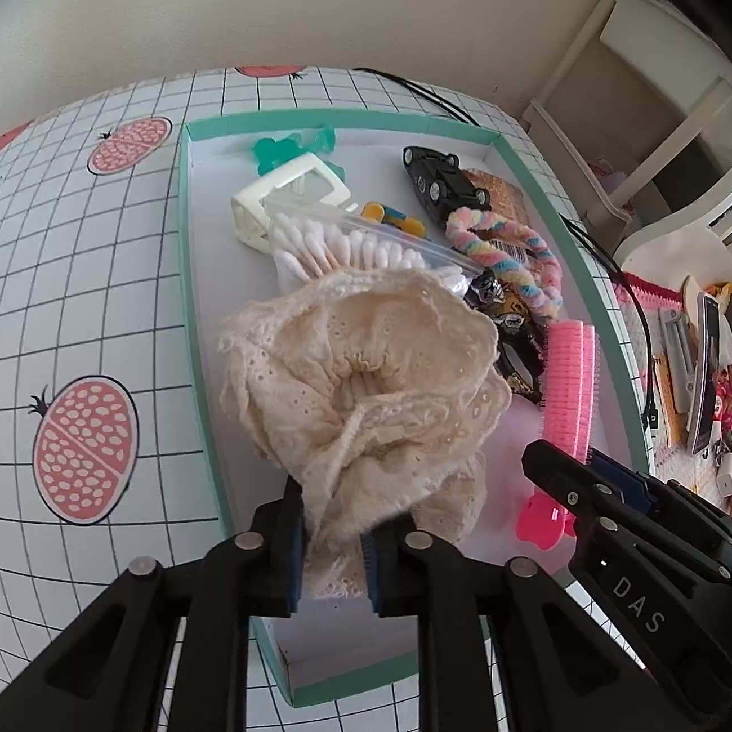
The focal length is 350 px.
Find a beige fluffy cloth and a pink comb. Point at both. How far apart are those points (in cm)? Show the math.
Beige fluffy cloth: pixel (363, 382), depth ≈ 10.5 cm
Pink comb: pixel (572, 342), depth ≈ 12.6 cm
Gap in the image plane ≈ 10.0 cm
Depth gap = 12.6 - 10.5 = 2.1 cm
Straight-line distance = √(gap in the image plane² + depth gap²) = √(10.0² + 2.1²) = 10.2 cm
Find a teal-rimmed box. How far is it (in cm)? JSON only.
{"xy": [250, 123], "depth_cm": 15.9}
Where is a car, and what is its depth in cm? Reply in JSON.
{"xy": [444, 189], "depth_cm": 15.5}
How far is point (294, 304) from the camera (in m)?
0.096
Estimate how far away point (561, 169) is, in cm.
29.0
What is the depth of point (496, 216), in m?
0.152
